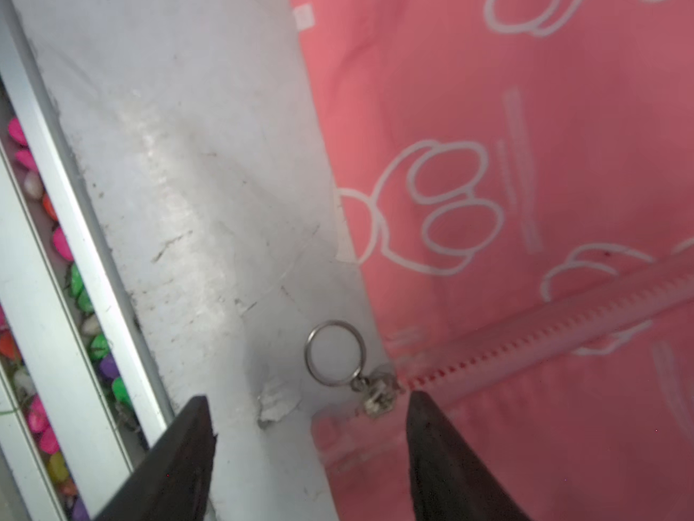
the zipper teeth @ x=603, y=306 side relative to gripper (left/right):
right
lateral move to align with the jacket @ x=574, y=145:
right by 9 cm
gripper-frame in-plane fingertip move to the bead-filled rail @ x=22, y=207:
left by 9 cm, then up by 4 cm
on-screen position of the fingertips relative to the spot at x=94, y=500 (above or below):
above
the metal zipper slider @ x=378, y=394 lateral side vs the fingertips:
right
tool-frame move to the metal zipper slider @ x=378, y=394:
right by 2 cm, then down by 2 cm, then forward by 2 cm
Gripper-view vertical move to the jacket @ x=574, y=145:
up
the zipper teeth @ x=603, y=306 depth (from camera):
12 cm
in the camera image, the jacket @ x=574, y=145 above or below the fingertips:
above
